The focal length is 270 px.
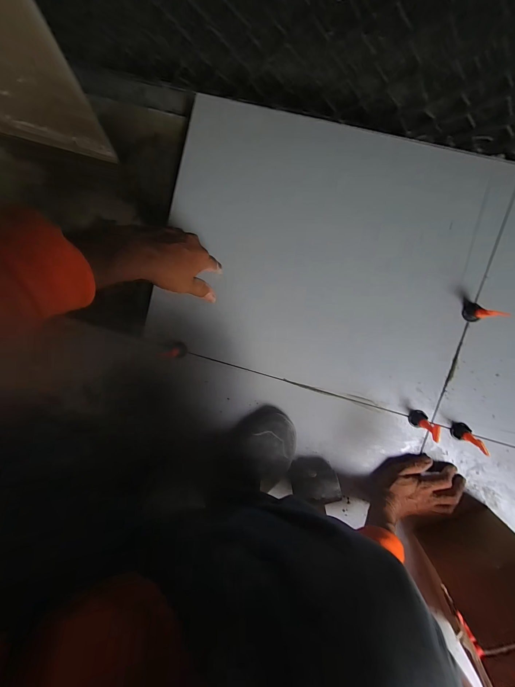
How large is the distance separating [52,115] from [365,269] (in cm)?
66.4

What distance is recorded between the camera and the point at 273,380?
0.554m

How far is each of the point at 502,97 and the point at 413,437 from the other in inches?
23.68

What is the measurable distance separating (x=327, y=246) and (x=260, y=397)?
0.324m

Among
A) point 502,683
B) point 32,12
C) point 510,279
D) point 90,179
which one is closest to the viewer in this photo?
point 32,12

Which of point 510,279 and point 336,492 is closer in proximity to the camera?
point 336,492

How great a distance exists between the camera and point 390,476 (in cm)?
51.2

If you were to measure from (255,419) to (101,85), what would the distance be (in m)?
0.803

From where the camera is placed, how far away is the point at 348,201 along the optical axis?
500mm

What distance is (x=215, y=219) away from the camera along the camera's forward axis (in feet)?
1.760

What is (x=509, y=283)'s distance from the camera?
72.8 cm

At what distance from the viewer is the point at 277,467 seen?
0.565 meters

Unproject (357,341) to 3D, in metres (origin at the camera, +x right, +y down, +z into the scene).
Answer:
(0.190, -0.004, 0.521)

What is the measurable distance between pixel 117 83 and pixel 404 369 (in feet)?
2.869

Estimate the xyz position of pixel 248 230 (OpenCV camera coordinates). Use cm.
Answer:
(-1.7, -22.5, 54.2)

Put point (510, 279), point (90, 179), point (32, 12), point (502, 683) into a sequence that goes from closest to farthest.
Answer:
point (32, 12) → point (502, 683) → point (90, 179) → point (510, 279)

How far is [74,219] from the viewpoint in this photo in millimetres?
598

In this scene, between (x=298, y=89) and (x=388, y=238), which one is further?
(x=298, y=89)

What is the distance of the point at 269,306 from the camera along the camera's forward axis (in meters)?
0.561

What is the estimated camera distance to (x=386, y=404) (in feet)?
1.737

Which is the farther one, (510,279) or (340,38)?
(510,279)

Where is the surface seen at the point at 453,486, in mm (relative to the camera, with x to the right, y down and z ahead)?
(359, 262, 500)

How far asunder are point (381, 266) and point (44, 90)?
67.8 cm
